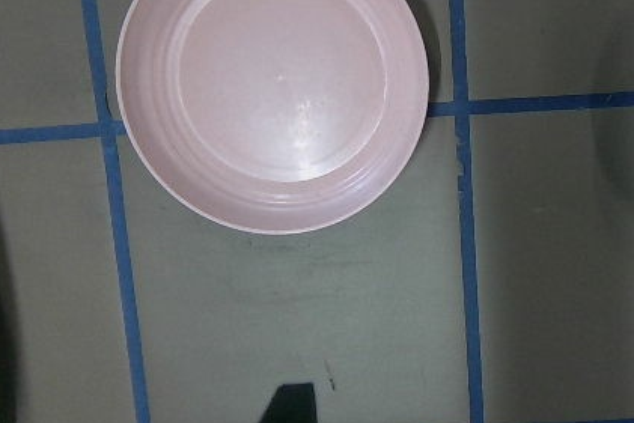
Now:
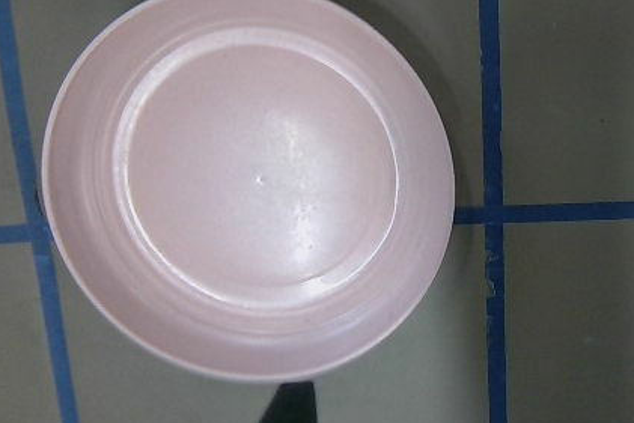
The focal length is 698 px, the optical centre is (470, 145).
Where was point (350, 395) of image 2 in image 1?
[350, 258]
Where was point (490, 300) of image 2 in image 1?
[460, 178]
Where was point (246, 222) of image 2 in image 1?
[269, 115]
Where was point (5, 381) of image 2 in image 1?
[75, 252]
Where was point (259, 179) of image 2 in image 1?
[279, 81]
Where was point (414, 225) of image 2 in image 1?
[399, 115]
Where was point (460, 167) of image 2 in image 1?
[434, 69]
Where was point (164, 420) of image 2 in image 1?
[202, 282]
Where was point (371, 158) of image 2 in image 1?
[365, 63]
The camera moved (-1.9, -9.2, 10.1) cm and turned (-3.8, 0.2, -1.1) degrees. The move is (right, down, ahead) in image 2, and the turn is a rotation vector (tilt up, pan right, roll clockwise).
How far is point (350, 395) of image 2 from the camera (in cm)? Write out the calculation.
Same point in image 1: (350, 258)
Lens distortion: small
Without the rotation = (350, 258) rotated by (3.8, -0.2, 1.1) degrees = (347, 209)
Shift in y = 209 - 395 = -186 px
Pixels from centre = 209 - 145 = 64 px
Depth = (focal length · move down - pixels from centre · move ahead) / shift = (698 · (-9.2) - 64 · 10.1) / (-186) = (-6421.6 - 646.4) / (-186) = -7068 / (-186) = 38.0 cm
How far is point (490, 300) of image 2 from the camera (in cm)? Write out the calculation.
Same point in image 1: (460, 178)
Lens distortion: small
Without the rotation = (460, 178) rotated by (3.8, -0.2, 1.1) degrees = (457, 131)
Shift in y = 131 - 300 = -169 px
Pixels from centre = 131 - 145 = -14 px
Depth = (focal length · move down - pixels from centre · move ahead) / shift = (698 · (-9.2) - (-14) · 10.1) / (-169) = (-6421.6 - (-141.4)) / (-169) = -6280.2 / (-169) = 37.2 cm
